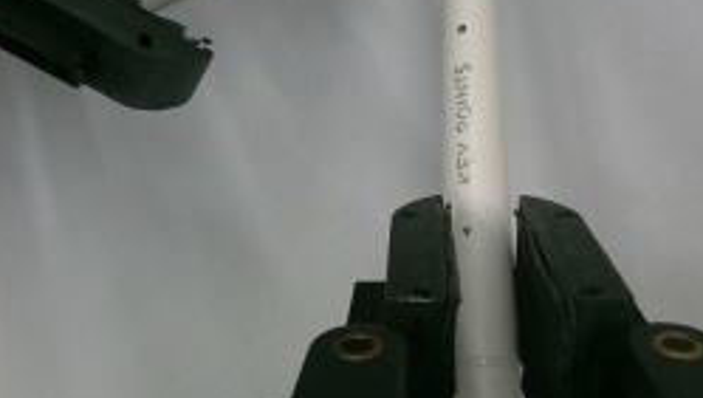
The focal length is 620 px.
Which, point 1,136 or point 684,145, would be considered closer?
point 684,145

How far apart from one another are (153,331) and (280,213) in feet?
0.139

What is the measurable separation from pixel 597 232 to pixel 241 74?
4.47 inches

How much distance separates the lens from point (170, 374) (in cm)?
15.1

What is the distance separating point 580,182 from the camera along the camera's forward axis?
14.7 centimetres

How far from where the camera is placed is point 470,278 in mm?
87

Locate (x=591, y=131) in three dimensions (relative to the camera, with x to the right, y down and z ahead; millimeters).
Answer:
(62, -18, 152)

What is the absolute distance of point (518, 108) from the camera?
16.1 cm

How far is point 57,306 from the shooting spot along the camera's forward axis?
168 mm

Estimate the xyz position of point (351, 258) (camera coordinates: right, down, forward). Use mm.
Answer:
(0, 15, 153)

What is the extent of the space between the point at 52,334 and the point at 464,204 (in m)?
0.122

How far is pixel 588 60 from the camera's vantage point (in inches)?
6.39

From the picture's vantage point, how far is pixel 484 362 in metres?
0.082

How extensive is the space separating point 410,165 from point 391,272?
86mm

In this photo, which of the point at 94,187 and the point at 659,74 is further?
the point at 94,187

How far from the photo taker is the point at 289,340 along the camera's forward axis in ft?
0.483

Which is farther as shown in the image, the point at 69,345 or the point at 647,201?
the point at 69,345
